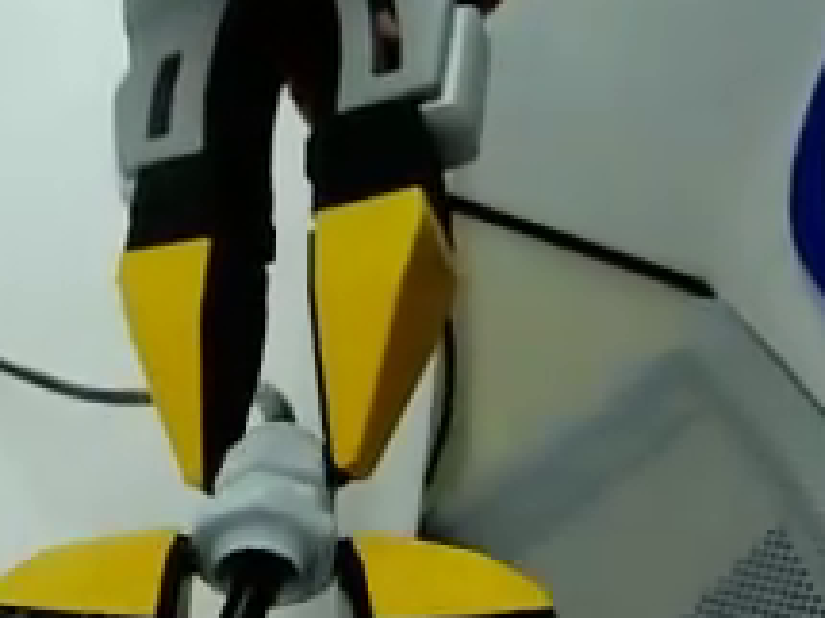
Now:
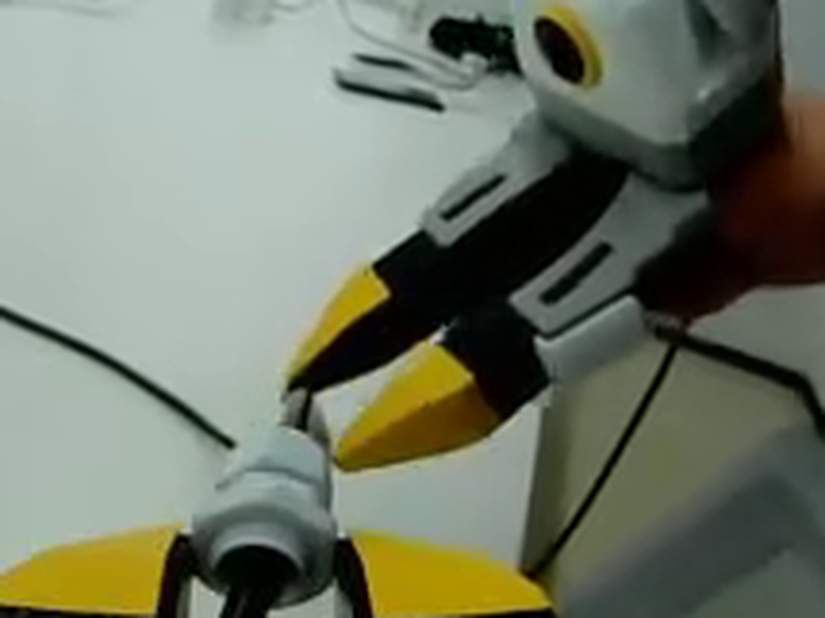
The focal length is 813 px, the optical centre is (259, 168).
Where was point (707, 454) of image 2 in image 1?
[612, 359]
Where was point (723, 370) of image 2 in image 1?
[630, 278]
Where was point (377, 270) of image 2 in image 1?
moved
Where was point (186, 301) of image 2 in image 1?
[75, 208]
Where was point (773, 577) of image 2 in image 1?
[689, 456]
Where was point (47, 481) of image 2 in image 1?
out of view
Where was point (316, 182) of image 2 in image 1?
hidden
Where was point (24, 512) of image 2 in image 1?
out of view
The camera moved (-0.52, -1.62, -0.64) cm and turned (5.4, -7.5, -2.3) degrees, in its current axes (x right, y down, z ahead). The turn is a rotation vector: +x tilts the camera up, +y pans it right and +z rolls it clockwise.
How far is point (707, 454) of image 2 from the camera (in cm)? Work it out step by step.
Same point in image 1: (612, 359)
Lens distortion: too large to triangulate
Estimated depth ~ 184.7 cm
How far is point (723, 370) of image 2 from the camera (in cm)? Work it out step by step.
Same point in image 1: (630, 278)
Lens distortion: too large to triangulate
Estimated depth ~ 228.7 cm
